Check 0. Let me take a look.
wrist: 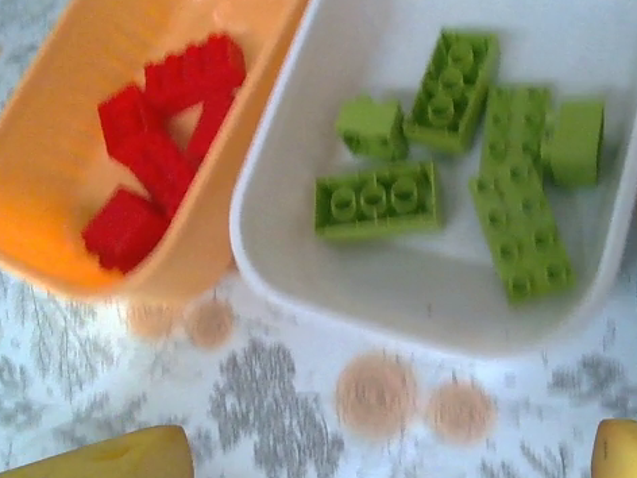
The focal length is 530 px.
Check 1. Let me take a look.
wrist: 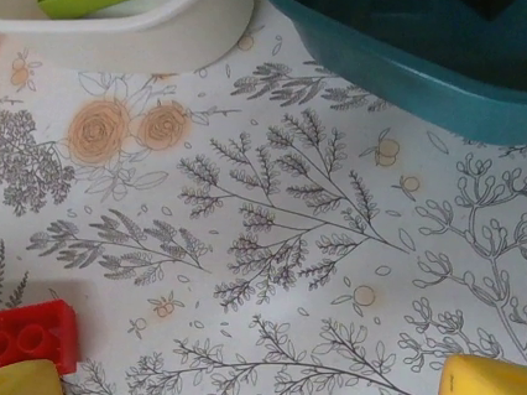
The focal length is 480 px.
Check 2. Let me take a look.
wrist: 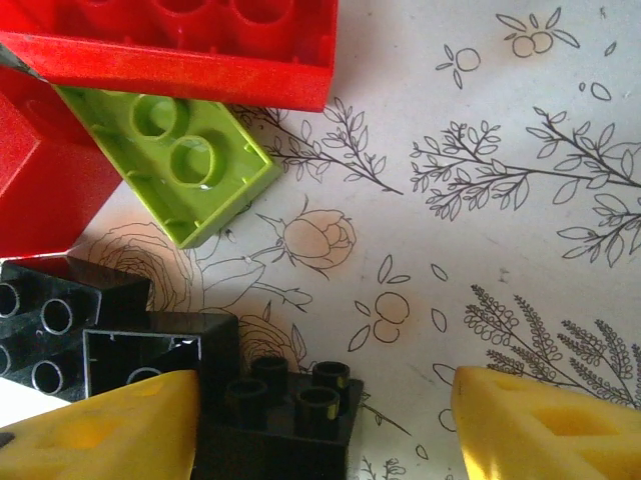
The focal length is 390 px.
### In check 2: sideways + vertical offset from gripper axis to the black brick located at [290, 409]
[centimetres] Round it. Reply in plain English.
1 cm left and 0 cm down, roughly.

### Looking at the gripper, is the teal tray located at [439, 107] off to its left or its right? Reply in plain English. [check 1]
I'd say right.

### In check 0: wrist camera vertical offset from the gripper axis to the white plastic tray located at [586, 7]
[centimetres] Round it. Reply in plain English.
Nudge it 7 cm up.

